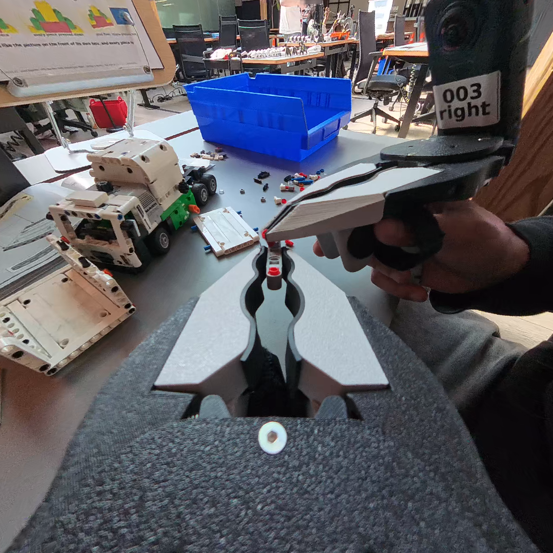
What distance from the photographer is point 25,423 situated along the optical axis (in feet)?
0.515

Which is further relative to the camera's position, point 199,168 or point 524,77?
point 199,168

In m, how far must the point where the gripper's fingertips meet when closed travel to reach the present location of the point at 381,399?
0.106

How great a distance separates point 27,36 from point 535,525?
0.790 m

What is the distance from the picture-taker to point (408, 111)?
7.536 ft

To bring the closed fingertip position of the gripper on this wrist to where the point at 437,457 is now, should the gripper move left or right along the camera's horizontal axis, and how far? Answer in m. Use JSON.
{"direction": "right", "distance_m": 0.035}

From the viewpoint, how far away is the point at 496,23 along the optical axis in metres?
0.117

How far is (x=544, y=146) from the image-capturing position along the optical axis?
1.702ft

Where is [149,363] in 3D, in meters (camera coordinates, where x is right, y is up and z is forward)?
(-0.038, -0.026, 0.070)

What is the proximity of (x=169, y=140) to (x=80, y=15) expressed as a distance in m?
0.216

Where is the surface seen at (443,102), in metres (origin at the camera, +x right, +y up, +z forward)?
(0.115, 0.119, 0.159)

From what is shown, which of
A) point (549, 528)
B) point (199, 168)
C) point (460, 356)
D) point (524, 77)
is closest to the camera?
point (524, 77)

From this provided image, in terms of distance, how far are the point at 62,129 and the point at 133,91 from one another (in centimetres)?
391.8

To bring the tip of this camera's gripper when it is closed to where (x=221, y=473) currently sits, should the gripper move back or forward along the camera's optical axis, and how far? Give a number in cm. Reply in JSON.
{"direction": "back", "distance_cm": 10.8}

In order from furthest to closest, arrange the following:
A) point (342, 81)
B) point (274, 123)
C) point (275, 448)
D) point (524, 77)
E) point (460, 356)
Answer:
point (342, 81) > point (274, 123) > point (460, 356) > point (524, 77) > point (275, 448)

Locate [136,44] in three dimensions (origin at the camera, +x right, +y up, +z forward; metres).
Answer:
(-0.256, 0.424, 0.424)

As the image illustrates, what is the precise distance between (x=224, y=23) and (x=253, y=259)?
561.8 centimetres

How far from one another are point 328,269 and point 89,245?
240 millimetres

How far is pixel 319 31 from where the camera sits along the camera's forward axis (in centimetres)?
332.0

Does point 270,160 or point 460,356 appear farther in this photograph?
point 270,160

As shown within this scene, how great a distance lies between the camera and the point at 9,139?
236.7cm

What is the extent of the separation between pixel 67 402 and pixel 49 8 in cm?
57.1

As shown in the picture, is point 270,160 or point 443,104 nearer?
point 443,104

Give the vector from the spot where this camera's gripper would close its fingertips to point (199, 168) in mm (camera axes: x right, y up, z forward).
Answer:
(-119, 151, 203)

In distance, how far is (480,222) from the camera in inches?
6.12

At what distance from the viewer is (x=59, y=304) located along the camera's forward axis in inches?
8.28

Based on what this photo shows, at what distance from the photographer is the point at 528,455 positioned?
194 millimetres
